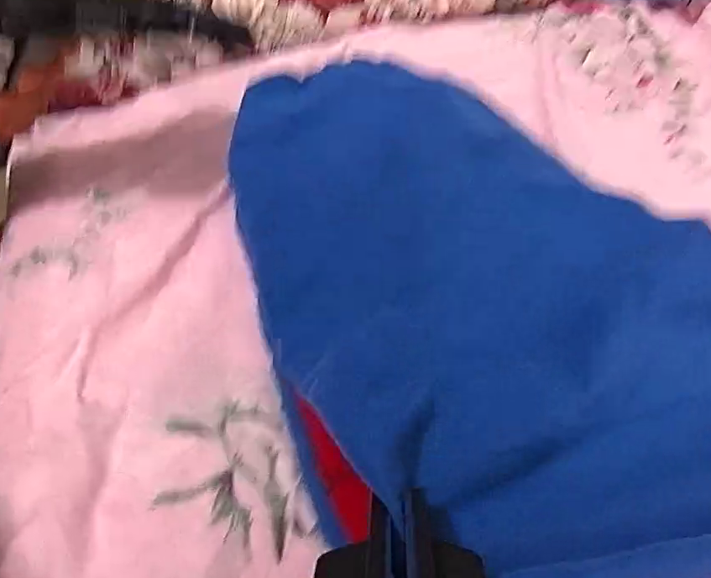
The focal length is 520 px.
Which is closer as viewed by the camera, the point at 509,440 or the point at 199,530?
the point at 509,440

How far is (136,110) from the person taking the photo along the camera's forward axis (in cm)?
42.7

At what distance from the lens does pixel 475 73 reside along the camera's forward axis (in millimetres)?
419

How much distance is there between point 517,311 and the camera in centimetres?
18.0

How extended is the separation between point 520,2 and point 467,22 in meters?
0.08

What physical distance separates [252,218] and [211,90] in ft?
0.84

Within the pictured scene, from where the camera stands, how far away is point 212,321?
24.6cm

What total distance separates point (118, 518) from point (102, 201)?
23.4cm

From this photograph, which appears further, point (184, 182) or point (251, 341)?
point (184, 182)

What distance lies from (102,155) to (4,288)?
0.15 m

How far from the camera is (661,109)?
13.90 inches

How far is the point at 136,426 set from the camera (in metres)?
0.21

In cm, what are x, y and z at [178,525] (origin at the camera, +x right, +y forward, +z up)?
(-6.9, 17.4, -8.7)

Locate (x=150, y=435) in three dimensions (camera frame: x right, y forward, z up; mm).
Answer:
(-88, 202, -59)

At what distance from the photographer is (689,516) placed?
0.415 ft

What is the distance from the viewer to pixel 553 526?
0.13 meters

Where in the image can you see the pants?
(490, 298)

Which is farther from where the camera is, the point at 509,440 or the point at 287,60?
the point at 287,60
